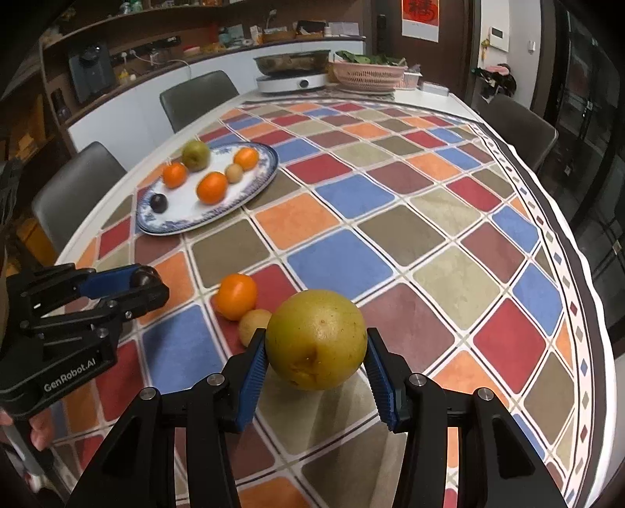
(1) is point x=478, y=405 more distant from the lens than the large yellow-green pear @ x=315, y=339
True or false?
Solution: False.
